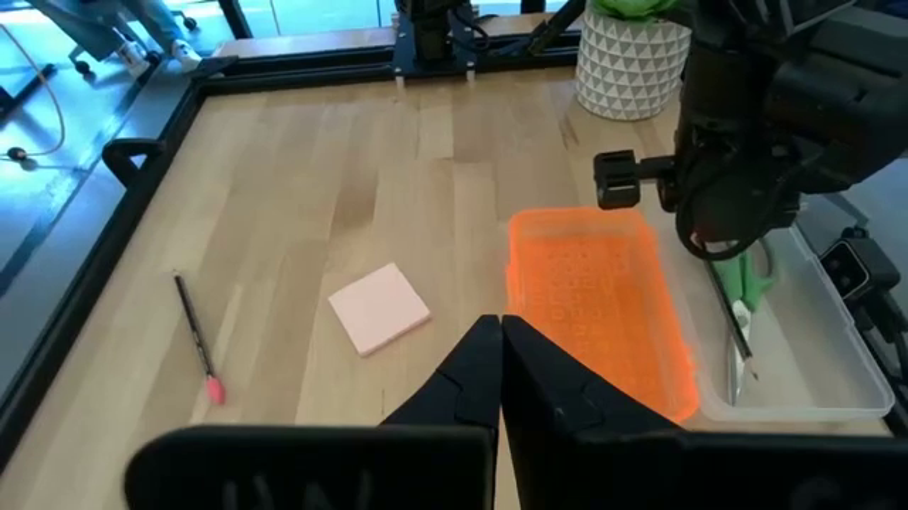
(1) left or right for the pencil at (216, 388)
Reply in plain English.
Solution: Aligning the TCP with the pencil at (216, 388) requires a shift to the left.
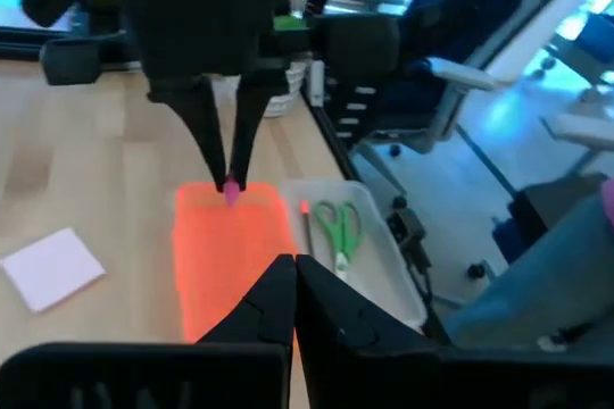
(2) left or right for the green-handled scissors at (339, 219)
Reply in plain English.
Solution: Aligning the TCP with the green-handled scissors at (339, 219) requires a shift to the right.
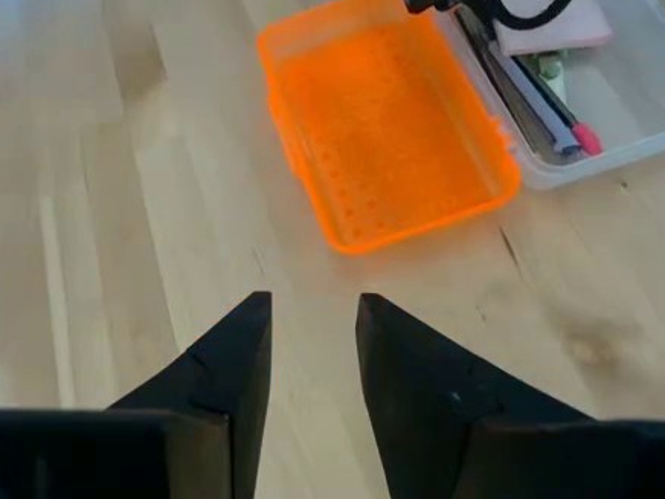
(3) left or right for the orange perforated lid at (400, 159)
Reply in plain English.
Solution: Aligning the TCP with the orange perforated lid at (400, 159) requires a shift to the right.
